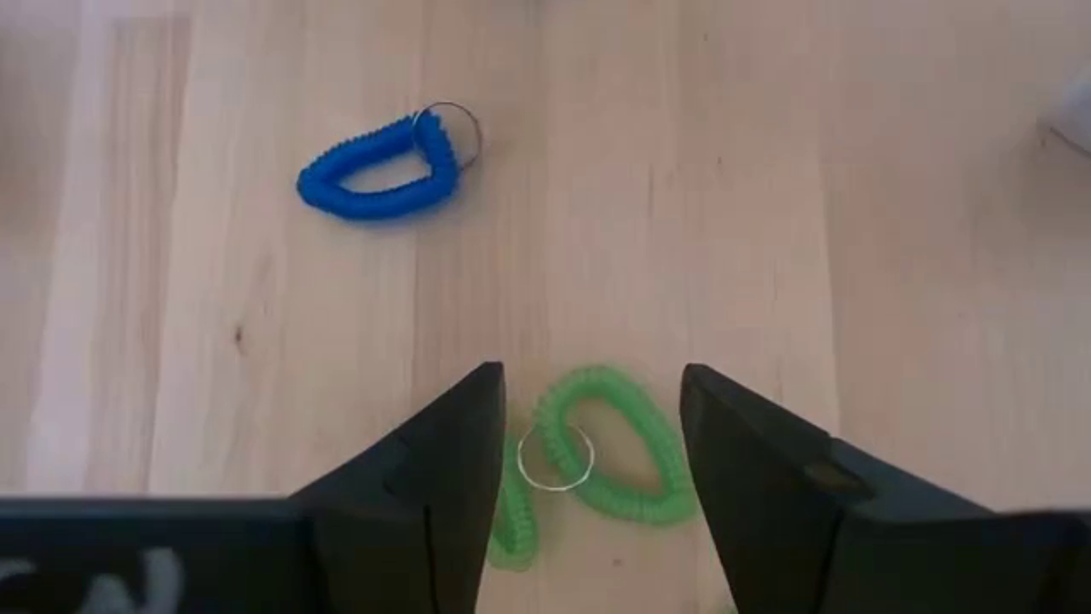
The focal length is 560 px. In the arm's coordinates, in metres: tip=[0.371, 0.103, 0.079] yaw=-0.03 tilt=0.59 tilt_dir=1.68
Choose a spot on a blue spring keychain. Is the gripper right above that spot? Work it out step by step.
Blue spring keychain: at (415, 133)
Spot straight below the gripper: (598, 414)
Offset right in the image ≈ -0.062 m
Offset up in the image ≈ 0.095 m
Image right, in the arm's axes = (cos(yaw), sin(yaw)) = (cos(-0.03), sin(-0.03)) = (1.000, -0.030)
Image up, in the arm's axes = (-sin(yaw), cos(yaw)) = (0.030, 1.000)
Move = offset right × image right + offset up × image up = -0.062 × (1.000, -0.030) + 0.095 × (0.030, 1.000) = (-0.059, 0.097) m
Target = tip + move = (0.371, 0.103) + (-0.059, 0.097) = (0.312, 0.200) m
Length of the move = √((-0.059)² + 0.097²) = 0.114 m
Lined up (within 0.02 m)? 0.114 ≥ 0.02, so no
